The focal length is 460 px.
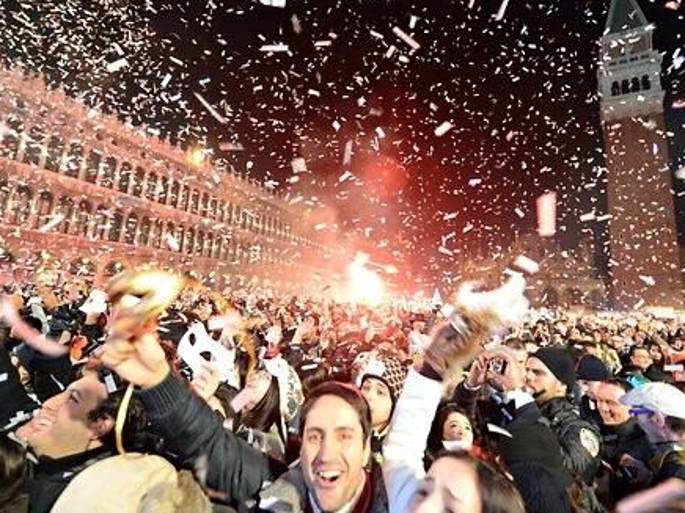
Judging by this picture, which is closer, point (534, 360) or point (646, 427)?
point (646, 427)

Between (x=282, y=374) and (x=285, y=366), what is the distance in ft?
0.40

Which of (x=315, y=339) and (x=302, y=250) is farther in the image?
(x=302, y=250)

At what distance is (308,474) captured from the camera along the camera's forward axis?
2.15 meters

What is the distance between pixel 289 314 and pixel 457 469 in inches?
586

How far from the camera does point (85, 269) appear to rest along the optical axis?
3669cm

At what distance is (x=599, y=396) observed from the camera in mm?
4619

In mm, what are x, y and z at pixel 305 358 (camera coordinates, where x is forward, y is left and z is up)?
(7185, 545, -1567)

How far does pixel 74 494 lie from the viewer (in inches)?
65.3

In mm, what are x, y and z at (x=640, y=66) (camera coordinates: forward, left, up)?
(54634, -38447, 24510)

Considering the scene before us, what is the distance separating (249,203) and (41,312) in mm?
51841

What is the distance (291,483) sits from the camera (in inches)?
84.8

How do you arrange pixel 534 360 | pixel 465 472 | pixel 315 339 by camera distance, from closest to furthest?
pixel 465 472 < pixel 534 360 < pixel 315 339

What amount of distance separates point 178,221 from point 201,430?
157 feet

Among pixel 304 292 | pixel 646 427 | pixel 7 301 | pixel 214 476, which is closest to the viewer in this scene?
pixel 214 476

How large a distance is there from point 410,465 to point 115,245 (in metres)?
42.7

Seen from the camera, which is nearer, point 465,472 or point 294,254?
point 465,472

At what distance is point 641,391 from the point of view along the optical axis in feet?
11.2

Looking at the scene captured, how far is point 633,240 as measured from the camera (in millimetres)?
46145

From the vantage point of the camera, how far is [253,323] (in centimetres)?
1045

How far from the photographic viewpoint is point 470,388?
466cm

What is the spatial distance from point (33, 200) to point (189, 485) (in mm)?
39654

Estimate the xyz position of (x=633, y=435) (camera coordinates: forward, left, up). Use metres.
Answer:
(4.31, -2.85, -1.75)
